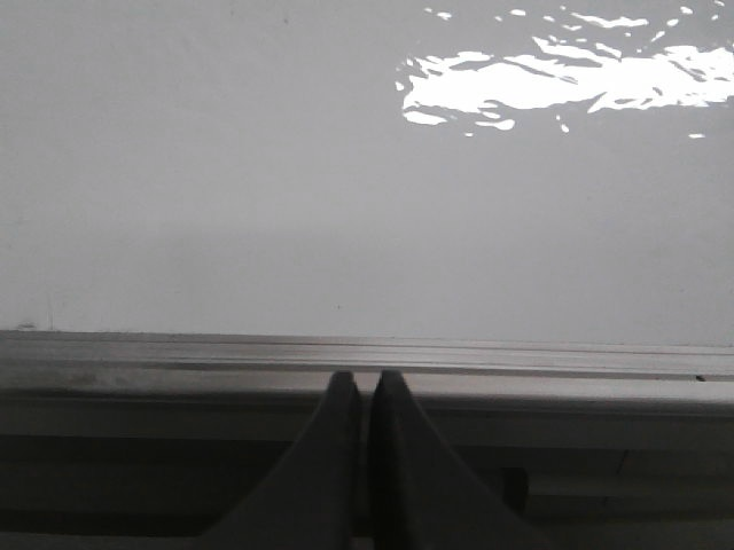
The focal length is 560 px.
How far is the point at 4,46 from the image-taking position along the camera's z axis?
19.6 cm

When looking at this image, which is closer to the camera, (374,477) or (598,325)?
(374,477)

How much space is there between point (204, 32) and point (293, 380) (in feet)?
0.401

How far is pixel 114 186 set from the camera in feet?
0.619

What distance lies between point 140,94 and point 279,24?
0.053 metres

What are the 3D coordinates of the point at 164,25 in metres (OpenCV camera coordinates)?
(-0.070, -0.078, 0.197)

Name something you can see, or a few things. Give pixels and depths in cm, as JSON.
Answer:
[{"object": "silver bottom rail", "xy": [171, 356], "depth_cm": 17.4}]

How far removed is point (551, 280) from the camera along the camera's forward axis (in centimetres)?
18.3

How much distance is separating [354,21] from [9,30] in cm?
11.9

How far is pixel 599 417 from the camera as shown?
0.554 feet

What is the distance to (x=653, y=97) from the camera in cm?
19.1

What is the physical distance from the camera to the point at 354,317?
182mm

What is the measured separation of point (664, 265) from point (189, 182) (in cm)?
15.7

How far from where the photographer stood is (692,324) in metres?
0.180

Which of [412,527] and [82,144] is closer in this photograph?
[412,527]

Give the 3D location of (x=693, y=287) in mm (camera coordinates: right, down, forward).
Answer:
(104, 11, 182)

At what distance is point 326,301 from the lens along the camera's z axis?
0.600ft

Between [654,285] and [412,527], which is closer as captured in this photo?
[412,527]
